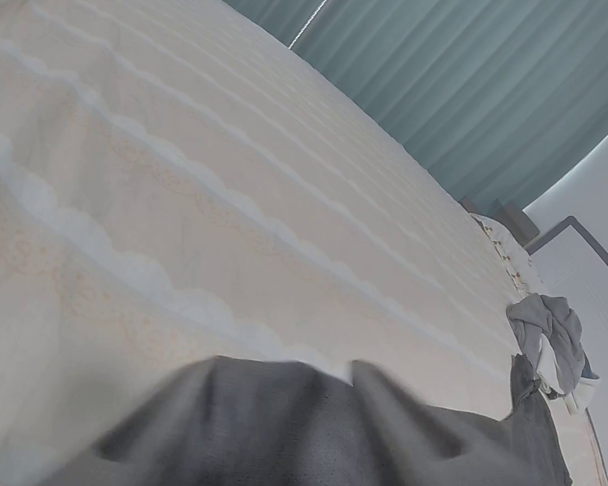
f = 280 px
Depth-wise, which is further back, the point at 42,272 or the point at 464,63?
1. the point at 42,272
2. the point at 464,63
2
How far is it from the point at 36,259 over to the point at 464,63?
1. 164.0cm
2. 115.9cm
1
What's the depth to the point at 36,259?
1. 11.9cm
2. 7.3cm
2
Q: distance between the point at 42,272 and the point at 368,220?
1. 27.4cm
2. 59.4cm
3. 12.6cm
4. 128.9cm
1
